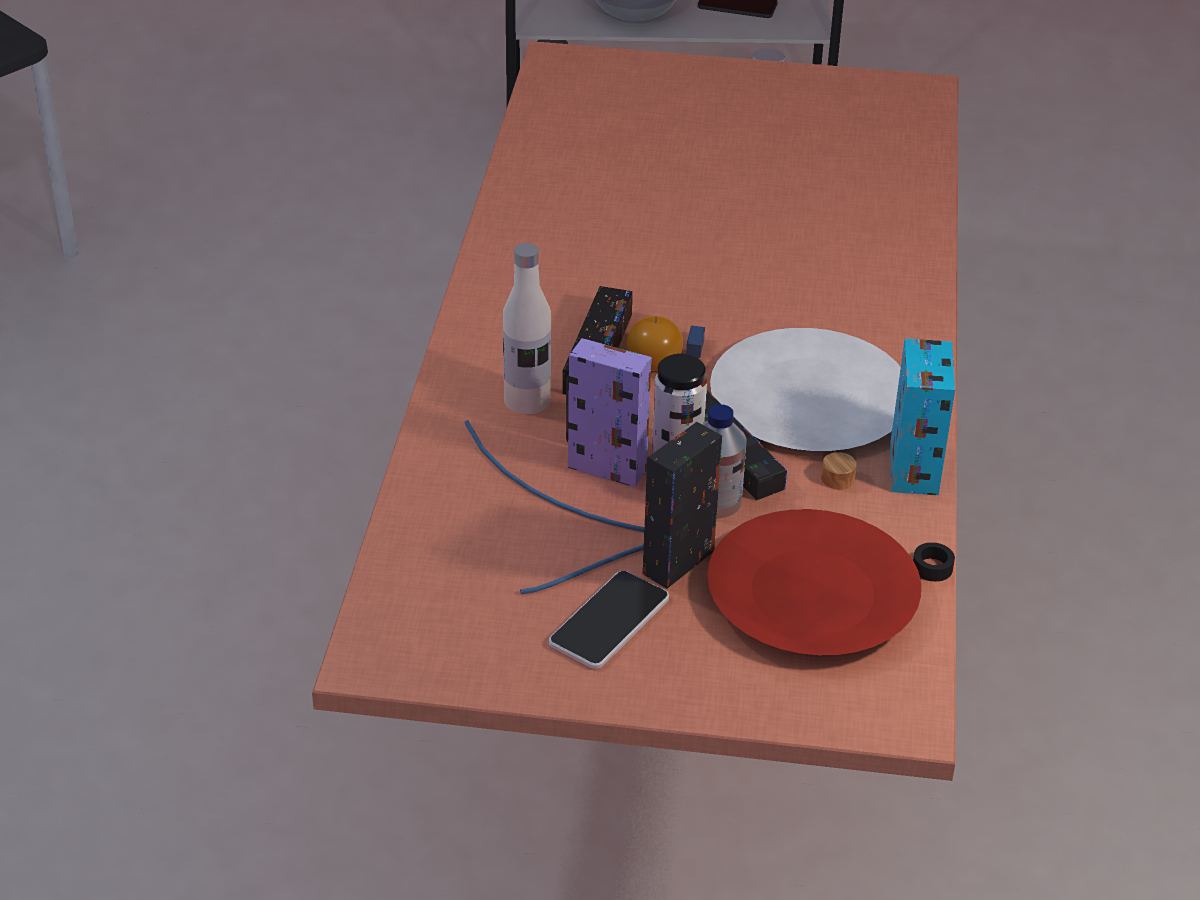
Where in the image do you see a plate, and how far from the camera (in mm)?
(809, 388), 2706 mm

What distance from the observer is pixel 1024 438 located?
12.163 feet

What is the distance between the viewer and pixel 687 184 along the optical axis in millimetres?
3088

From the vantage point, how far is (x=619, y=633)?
2346mm

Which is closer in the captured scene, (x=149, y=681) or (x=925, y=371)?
(x=925, y=371)

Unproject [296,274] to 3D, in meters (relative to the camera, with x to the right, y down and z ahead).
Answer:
(-0.589, -0.341, 4.060)

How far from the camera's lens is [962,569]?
11.284ft

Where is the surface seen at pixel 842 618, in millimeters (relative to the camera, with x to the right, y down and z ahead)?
(276, 192, 2377)

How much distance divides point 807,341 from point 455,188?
5.529ft

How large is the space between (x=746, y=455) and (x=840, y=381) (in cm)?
23.3

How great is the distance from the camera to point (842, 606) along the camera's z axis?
2392mm

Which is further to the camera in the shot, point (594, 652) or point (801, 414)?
point (801, 414)

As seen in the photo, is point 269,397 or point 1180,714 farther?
point 269,397

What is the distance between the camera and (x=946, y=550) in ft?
8.03

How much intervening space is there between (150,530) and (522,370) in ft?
3.62

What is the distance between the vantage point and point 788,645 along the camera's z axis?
232.1 centimetres

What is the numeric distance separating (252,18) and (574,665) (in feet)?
9.62

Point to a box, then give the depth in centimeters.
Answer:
(922, 416), 247.7 centimeters

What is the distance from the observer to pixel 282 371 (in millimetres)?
3820
